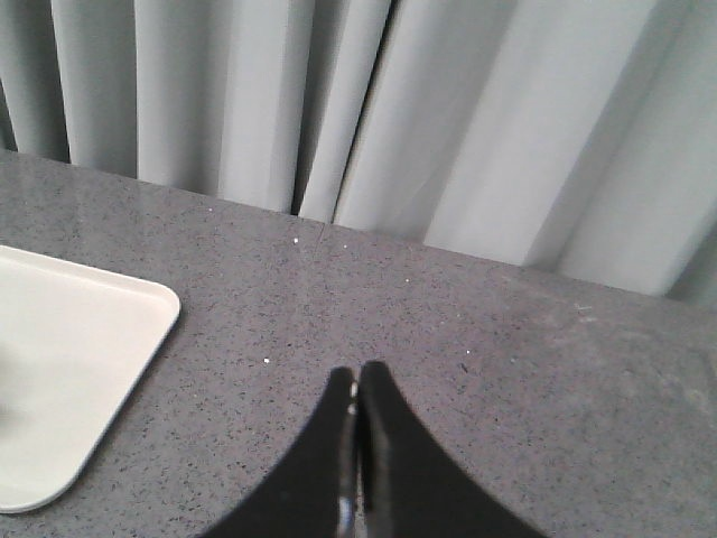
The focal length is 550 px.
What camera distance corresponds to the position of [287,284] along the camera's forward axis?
0.563 metres

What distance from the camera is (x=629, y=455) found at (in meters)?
0.465

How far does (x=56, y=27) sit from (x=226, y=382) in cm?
42.2

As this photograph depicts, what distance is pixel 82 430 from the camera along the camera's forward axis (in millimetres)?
388

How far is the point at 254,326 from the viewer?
504mm

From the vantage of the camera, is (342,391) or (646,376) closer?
(342,391)

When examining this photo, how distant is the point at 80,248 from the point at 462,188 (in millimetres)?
424

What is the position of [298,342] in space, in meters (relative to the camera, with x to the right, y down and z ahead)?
(-0.051, 0.078, 0.499)

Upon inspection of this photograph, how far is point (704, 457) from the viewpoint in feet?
1.569

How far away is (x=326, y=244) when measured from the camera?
0.629m

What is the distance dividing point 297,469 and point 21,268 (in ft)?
1.710

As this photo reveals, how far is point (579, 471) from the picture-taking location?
44.4 cm

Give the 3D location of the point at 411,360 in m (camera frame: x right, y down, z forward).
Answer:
(0.052, 0.096, 0.508)

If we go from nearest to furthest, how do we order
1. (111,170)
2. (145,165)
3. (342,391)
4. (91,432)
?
(342,391) < (91,432) < (145,165) < (111,170)

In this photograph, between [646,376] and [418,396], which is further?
[646,376]

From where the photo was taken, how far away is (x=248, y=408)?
433mm

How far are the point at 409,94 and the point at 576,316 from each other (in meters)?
0.301

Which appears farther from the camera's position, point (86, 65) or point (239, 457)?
point (86, 65)

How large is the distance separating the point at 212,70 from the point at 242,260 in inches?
8.65

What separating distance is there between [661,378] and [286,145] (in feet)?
1.507

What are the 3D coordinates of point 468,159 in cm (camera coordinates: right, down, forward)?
(13.3, -11.3, 64.5)

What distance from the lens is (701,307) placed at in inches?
27.14

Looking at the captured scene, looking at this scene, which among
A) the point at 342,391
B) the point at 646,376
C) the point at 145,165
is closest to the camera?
the point at 342,391
